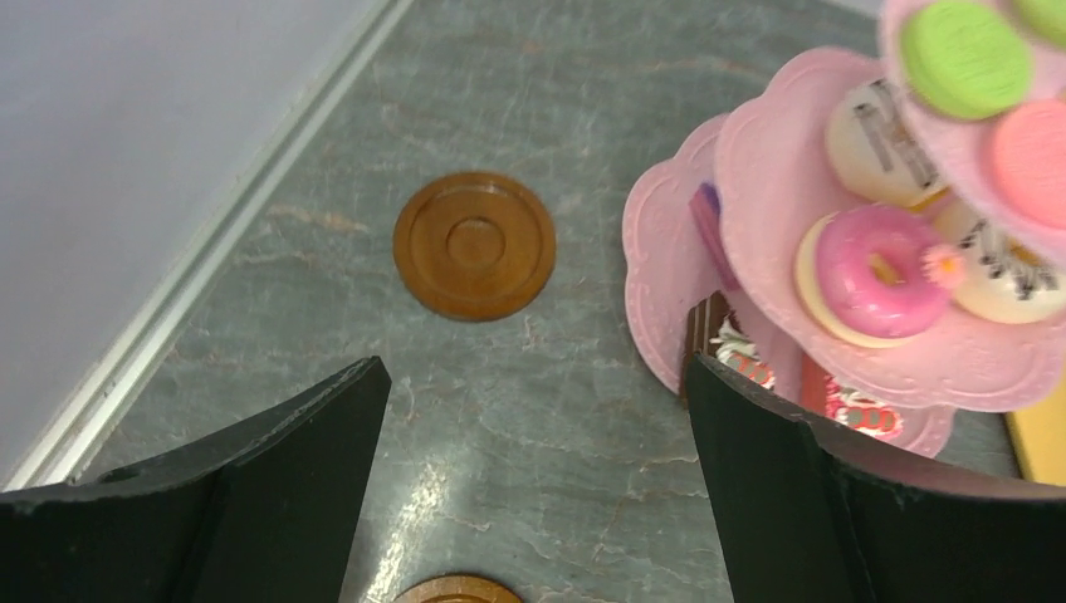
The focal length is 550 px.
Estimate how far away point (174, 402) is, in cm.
33.0
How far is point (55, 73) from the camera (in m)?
0.28
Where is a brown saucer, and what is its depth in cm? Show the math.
Location: (475, 229)
Endpoints: (394, 246), (554, 246)
Size in pixels = 554 - 394 = 160 px
Real size ≈ 10.8 cm
Depth = focal length × real size / size in pixels = 550 × 10.8 / 160 = 37.1 cm
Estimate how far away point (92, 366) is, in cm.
37.3
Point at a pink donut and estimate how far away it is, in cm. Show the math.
Location: (886, 310)
Endpoints: (870, 206), (891, 338)
Size in pixels = √((891 - 870)² + (338 - 206)²) = 134 px
Real size ≈ 6.2 cm
Depth = focal length × real size / size in pixels = 550 × 6.2 / 134 = 25.4 cm
